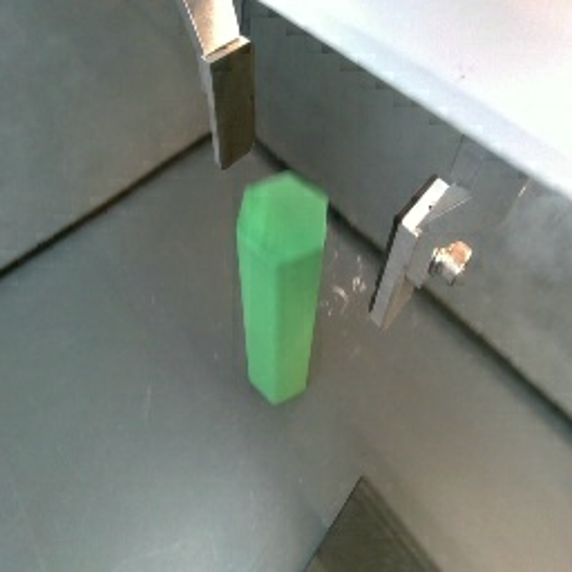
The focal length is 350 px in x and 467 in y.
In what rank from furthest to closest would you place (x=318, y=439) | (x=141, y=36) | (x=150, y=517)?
(x=141, y=36) → (x=318, y=439) → (x=150, y=517)

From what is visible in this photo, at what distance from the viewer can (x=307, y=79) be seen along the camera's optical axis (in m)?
0.289

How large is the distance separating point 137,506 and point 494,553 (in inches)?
7.45

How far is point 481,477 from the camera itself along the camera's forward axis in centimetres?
19.7

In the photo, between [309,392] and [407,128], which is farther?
[407,128]

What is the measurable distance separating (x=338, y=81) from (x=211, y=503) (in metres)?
0.241

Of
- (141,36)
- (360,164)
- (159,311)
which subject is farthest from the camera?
(141,36)

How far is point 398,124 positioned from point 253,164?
0.426 feet

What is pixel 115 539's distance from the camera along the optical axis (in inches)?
7.07

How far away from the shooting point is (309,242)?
0.462 ft

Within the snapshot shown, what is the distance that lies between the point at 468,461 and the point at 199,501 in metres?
0.153

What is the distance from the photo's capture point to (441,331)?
0.241m

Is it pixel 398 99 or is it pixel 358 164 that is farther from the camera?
pixel 358 164

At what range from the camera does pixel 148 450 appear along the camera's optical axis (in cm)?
20.1

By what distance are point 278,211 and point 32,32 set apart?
0.785 feet

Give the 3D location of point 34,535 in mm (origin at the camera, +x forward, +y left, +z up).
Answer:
(180, 127, -96)

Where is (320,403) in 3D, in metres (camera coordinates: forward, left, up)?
(0.216, -0.026, -0.053)

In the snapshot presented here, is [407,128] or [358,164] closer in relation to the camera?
[407,128]

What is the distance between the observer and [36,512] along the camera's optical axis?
0.185 metres

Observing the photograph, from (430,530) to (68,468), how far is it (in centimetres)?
20.1

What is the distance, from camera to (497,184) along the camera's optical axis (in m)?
0.088

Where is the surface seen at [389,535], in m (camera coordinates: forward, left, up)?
(0.152, -0.048, -0.081)

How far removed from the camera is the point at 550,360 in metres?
0.208
